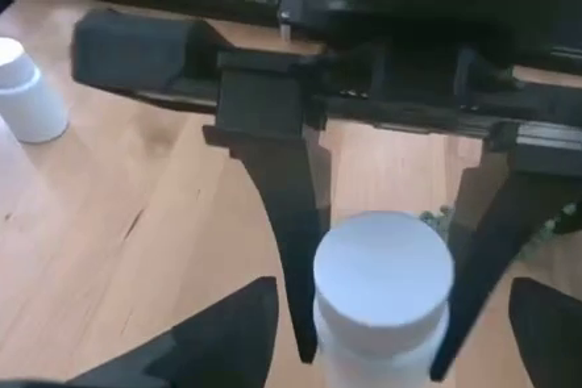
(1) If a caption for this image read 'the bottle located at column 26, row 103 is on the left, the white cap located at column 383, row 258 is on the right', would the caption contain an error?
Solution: no
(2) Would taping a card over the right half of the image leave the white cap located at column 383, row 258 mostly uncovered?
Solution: no
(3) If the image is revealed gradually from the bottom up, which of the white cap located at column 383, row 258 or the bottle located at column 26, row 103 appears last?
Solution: the bottle
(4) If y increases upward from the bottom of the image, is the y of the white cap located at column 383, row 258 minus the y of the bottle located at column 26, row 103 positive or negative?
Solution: negative
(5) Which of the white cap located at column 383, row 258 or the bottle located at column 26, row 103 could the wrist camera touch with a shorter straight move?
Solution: the white cap
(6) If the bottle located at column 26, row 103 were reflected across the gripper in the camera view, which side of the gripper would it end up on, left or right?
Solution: right
